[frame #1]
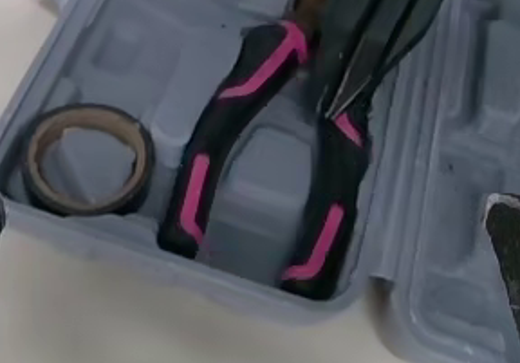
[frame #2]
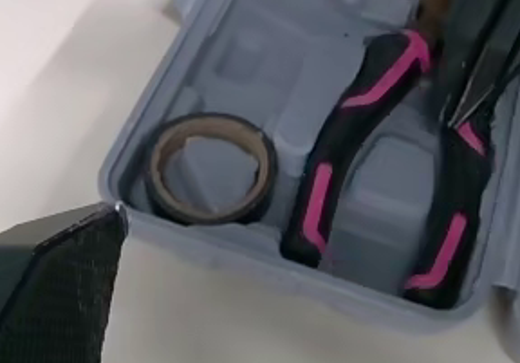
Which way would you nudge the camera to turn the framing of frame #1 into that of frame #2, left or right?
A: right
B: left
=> B
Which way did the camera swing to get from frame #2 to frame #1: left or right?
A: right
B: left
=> A
